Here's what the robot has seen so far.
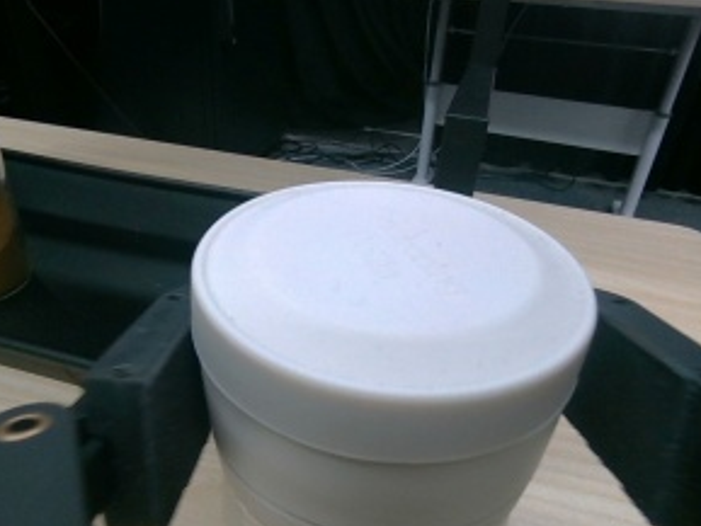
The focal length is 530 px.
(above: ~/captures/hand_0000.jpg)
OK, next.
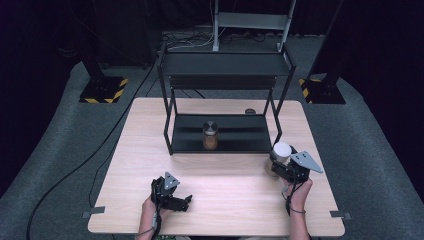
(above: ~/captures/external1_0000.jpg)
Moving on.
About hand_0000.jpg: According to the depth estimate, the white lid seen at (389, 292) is 7 cm from the camera.
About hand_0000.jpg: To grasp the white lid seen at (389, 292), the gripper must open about 6 cm.
